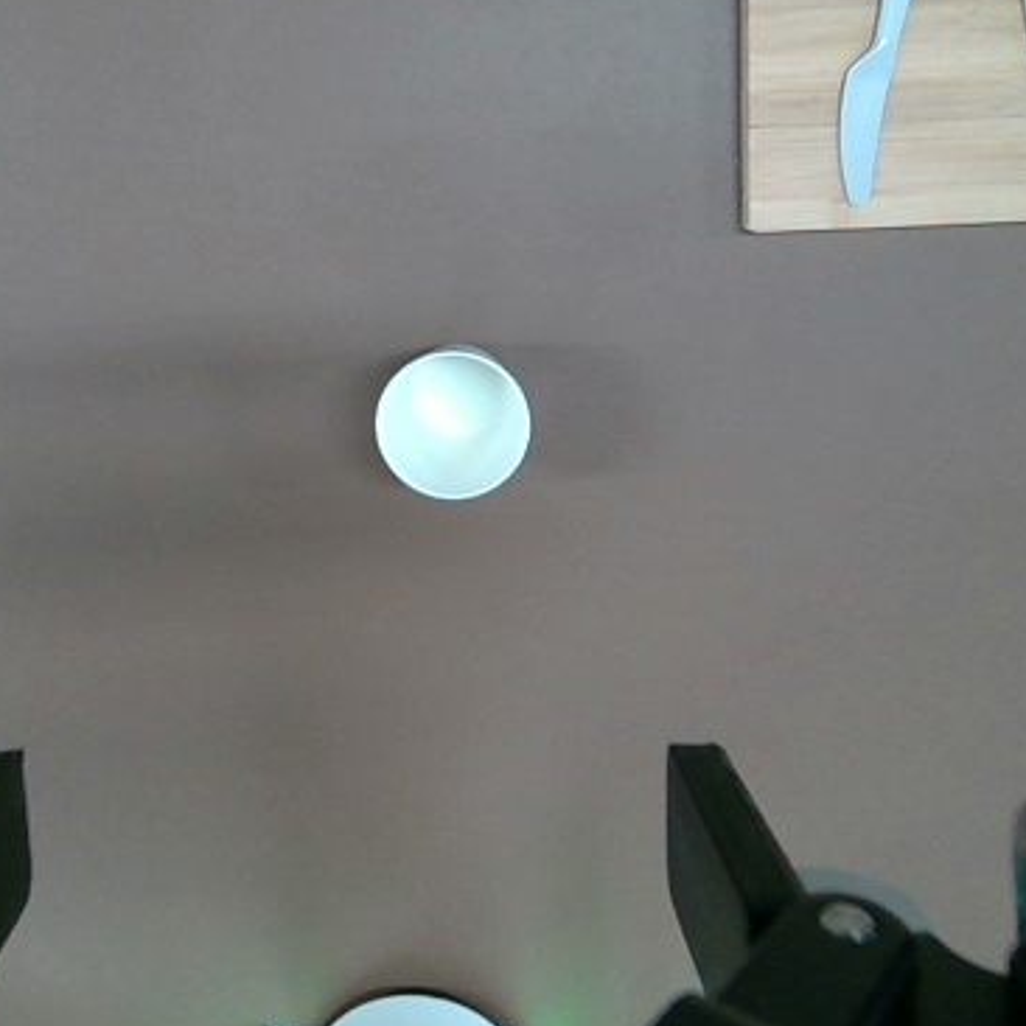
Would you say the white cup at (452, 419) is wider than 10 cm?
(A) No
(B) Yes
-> (A)
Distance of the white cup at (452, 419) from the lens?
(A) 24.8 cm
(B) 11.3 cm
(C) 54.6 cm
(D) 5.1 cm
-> (C)
